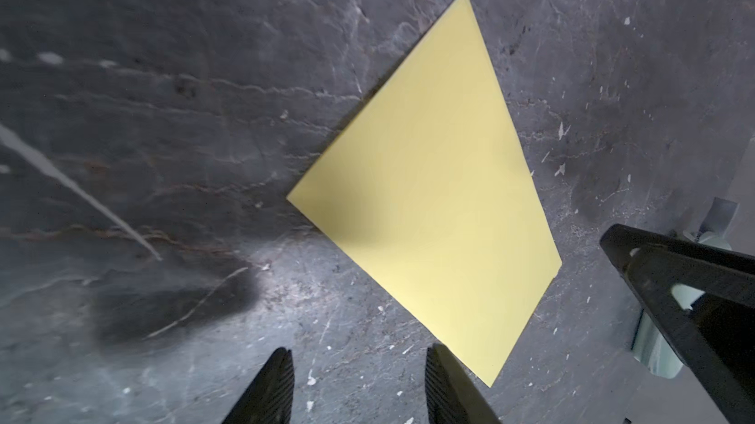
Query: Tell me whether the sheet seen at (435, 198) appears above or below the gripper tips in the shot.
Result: above
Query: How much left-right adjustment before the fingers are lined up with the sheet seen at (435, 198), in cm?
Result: right: 3.6cm
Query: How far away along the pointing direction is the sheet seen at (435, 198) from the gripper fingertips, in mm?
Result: 61mm
